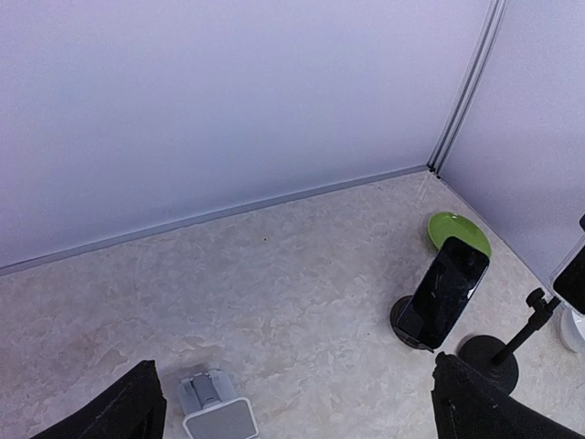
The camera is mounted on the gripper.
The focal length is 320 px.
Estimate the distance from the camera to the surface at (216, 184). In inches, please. Estimated at 21.3 in.
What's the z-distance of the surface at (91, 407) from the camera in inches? Its depth is about 2.4 in.
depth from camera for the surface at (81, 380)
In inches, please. Roughly 12.0 in from the viewpoint.
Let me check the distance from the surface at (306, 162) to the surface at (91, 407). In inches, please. It's about 22.7 in.
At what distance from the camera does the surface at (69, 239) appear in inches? Approximately 17.7 in.
